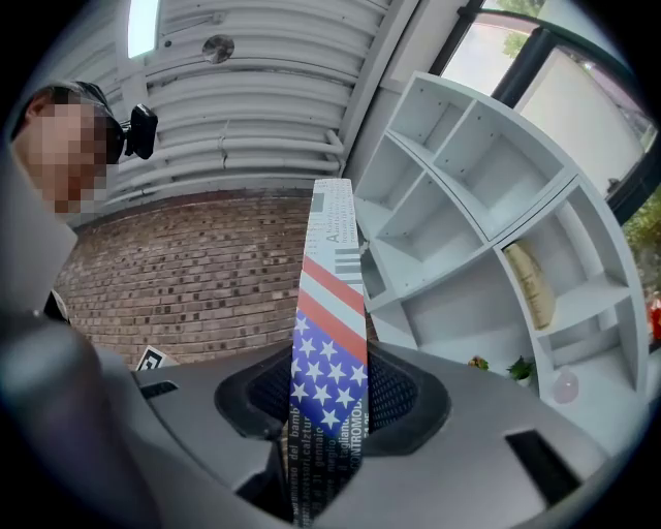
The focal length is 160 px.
> Roughly how far is the spot at pixel column 338, row 348 from the spot at pixel column 285, row 258 in the actual scene?
Options: 99 cm | 301 cm | 172 cm
99 cm
> Roughly how far is the spot at pixel column 251, row 314 from the spot at pixel column 383, row 181 in the actual scene?
Options: 57 cm | 198 cm | 106 cm | 30 cm
106 cm
> Roughly how far is the spot at pixel column 293, row 247 from the spot at pixel column 274, row 298 in the actual scene?
Options: 62 cm | 38 cm
38 cm
> Say the depth of the spot at pixel column 324, row 126.
Options: 87 cm | 123 cm
123 cm
> Estimate how far from the lens the spot at pixel column 293, row 247 is.
Options: 161 cm | 108 cm
108 cm
> What's nearer the camera in this picture, the spot at pixel column 338, row 348 or the spot at pixel column 383, row 181?
Options: the spot at pixel column 383, row 181 | the spot at pixel column 338, row 348
the spot at pixel column 338, row 348
> How far from the camera would you say the spot at pixel column 274, row 298 is?
Options: 144 cm | 53 cm | 87 cm
87 cm
> Of the spot at pixel column 285, row 258 and the spot at pixel column 251, row 314, which has the smaller depth?
Options: the spot at pixel column 251, row 314 | the spot at pixel column 285, row 258
the spot at pixel column 251, row 314
